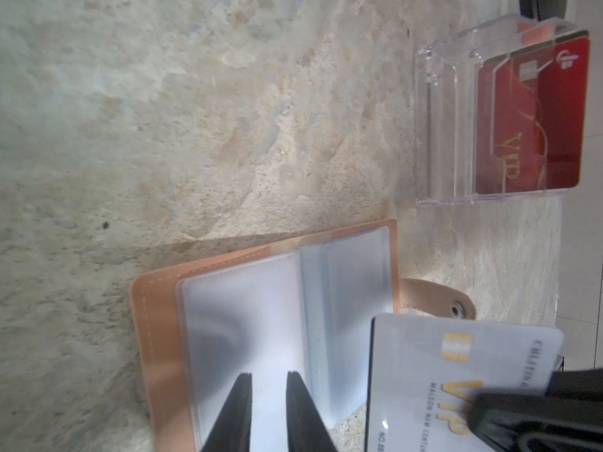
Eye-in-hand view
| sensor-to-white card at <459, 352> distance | 4.5 inches |
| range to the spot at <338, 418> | 6.0 inches |
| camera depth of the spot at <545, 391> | 4.2 inches |
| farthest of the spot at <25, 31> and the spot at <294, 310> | the spot at <294, 310> |
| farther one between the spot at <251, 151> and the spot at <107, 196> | the spot at <251, 151> |
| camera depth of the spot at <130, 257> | 3.2 inches |
